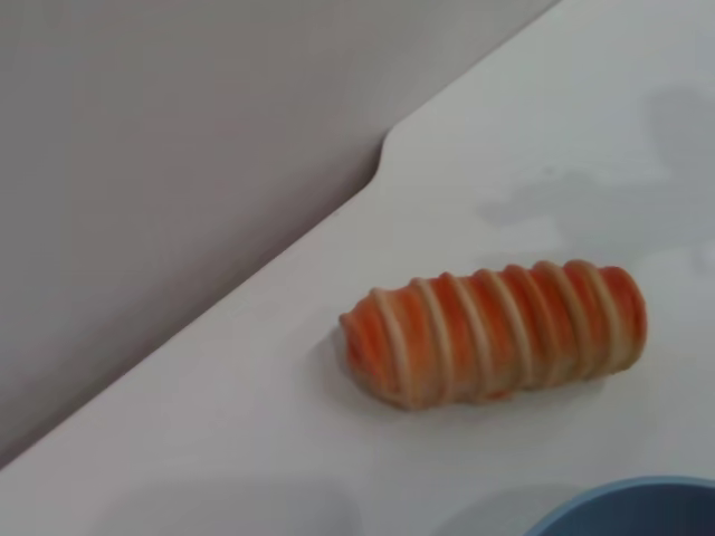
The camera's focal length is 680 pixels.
Q1. If I'm looking through this camera, how far away is the spot at pixel column 599, row 286? In m, please. A rough figure will do.
A1. approximately 0.32 meters

Q2. If I'm looking through this camera, how far away is the spot at pixel column 330, row 453? In m, please. A rough figure will do.
A2. approximately 0.30 meters

Q3. If I'm looking through this camera, how far away is the spot at pixel column 316, row 396? In m, please. A rough figure will do.
A3. approximately 0.32 meters

Q4. If I'm looking through this camera, how far away is the spot at pixel column 39, row 459? In m, please. A rough figure will do.
A4. approximately 0.30 meters

